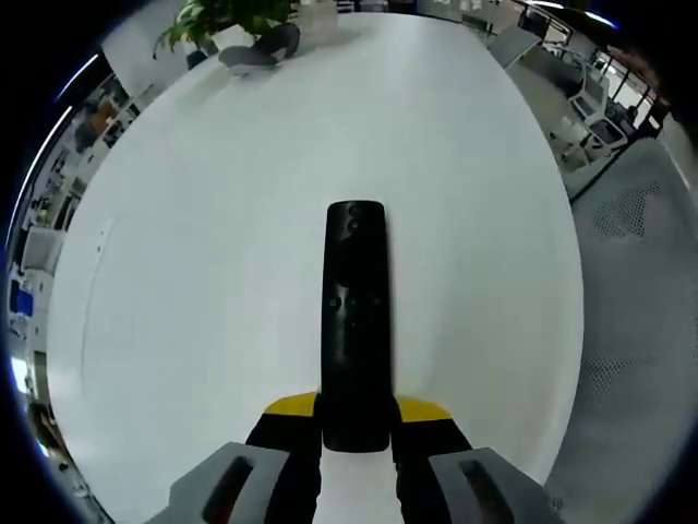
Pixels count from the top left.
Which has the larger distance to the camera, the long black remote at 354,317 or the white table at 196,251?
The white table.

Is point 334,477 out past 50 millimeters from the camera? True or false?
true

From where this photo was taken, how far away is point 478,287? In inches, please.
5.5 inches.

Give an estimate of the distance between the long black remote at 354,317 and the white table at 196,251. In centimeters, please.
approx 14.6 centimeters

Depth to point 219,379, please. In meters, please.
Somewhere near 0.127 meters.

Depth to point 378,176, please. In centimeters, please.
16.6 centimeters, roughly.

